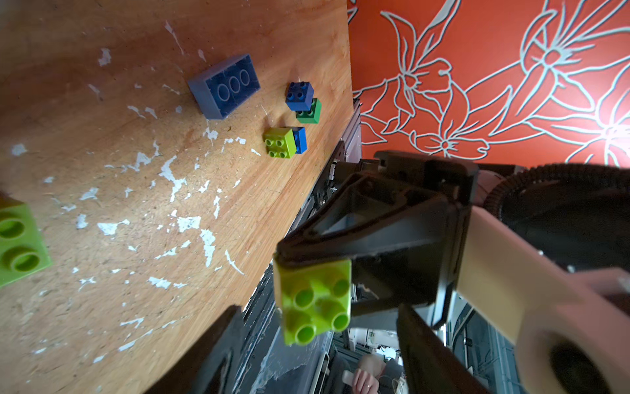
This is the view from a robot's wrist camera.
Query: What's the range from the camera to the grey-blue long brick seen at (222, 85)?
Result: About 18.9 cm.
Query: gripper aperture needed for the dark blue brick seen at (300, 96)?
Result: About 3.9 cm.
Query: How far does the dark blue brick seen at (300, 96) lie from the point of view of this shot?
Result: About 30.9 cm.
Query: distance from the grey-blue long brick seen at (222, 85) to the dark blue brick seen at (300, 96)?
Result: About 13.8 cm.
